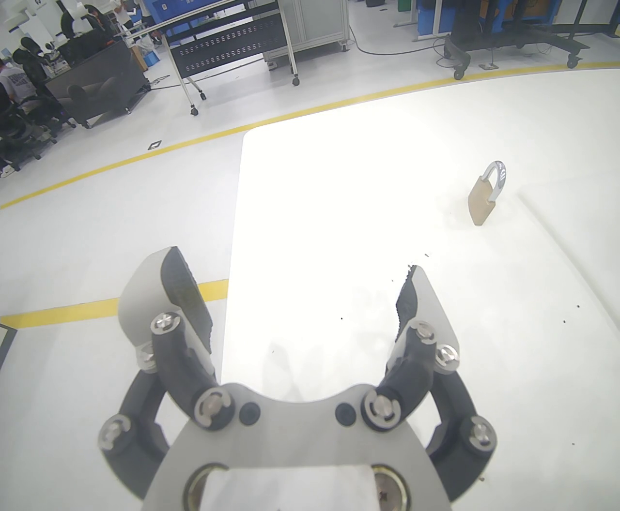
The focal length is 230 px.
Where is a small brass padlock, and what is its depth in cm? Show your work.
Pixel: (483, 196)
Endpoints: (472, 219), (501, 161)
Size in the image = √((501 - 472)² + (219 - 161)²) = 65 px
Real size ≈ 6.5 cm
Depth = focal length · real size / size in the image = 230 · 6.5 / 65 = 23.0 cm
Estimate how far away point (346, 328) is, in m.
0.226
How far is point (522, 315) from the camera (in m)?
0.198
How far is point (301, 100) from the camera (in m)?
1.960
